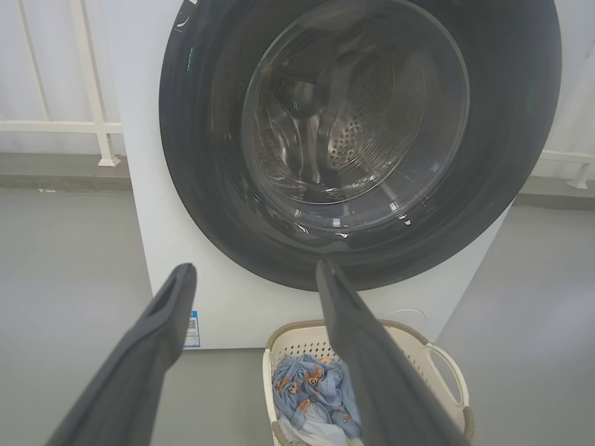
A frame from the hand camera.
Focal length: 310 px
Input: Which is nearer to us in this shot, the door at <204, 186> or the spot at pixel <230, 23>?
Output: The spot at pixel <230, 23>
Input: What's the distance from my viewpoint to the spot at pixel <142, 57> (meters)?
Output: About 0.307 m
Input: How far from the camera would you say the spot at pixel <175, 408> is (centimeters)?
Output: About 50.1 cm
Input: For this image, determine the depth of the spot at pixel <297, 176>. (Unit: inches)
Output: About 18.9 in
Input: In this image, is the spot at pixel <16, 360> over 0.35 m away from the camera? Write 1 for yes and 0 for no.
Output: 1
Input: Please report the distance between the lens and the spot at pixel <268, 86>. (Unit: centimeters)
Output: About 37.8 cm
